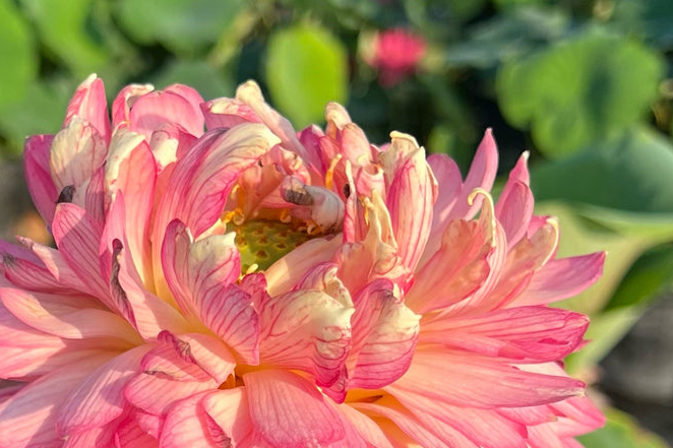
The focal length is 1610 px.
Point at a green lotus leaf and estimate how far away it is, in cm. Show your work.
Position in the image: (579, 90)
Opposite edges: (503, 109), (663, 69)
Size in the image = sqrt((663 - 503)^2 + (109 - 69)^2) = 165 px
Real size ≈ 23.7 cm
Depth = focal length * real size / size in the image = 1610 * 23.7 / 165 = 231.3 cm
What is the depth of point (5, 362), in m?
0.664
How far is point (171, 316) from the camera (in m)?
0.664
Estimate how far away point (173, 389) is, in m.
0.639
